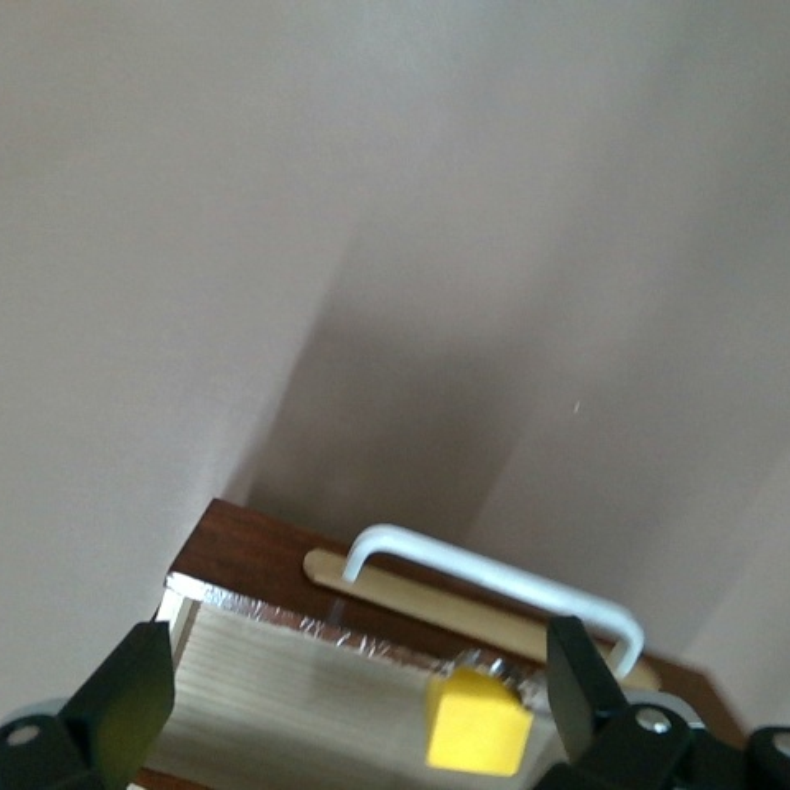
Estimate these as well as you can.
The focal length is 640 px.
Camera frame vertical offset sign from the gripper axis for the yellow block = down
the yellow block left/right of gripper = right
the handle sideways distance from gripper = right: 0.1 inches
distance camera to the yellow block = 12.8 inches
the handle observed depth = 12.8 inches
